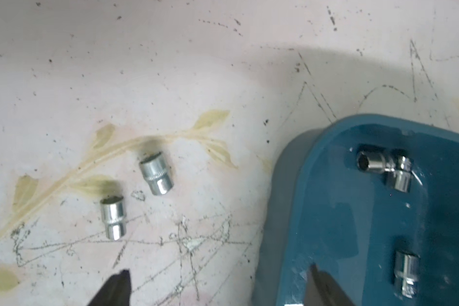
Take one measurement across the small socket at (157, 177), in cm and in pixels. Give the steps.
Physical size ≈ 2.5 cm
Edge pixels: (149, 156), (164, 193)
Size in the image = √((164 - 149)² + (193 - 156)²) = 40 px
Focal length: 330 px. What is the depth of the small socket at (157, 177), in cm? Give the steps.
Depth = focal length × physical size / size in the image = 330 × 2.5 / 40 = 20.6 cm
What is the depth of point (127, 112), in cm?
22.7
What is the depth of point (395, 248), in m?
0.270
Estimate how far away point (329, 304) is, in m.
0.080
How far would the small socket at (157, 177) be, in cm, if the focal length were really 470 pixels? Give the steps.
Depth = focal length × physical size / size in the image = 470 × 2.5 / 40 = 29.4 cm
